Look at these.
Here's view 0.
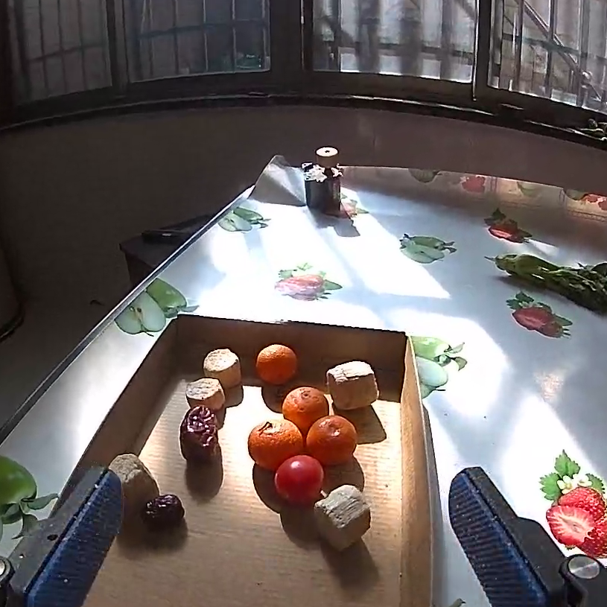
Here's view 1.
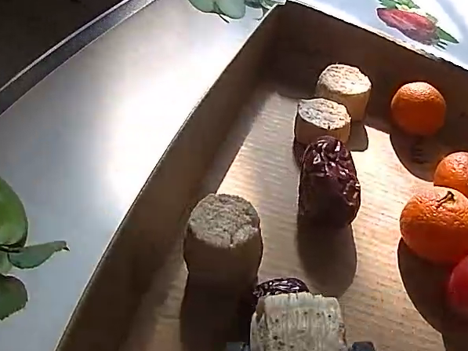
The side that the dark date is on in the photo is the right.
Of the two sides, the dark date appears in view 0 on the left.
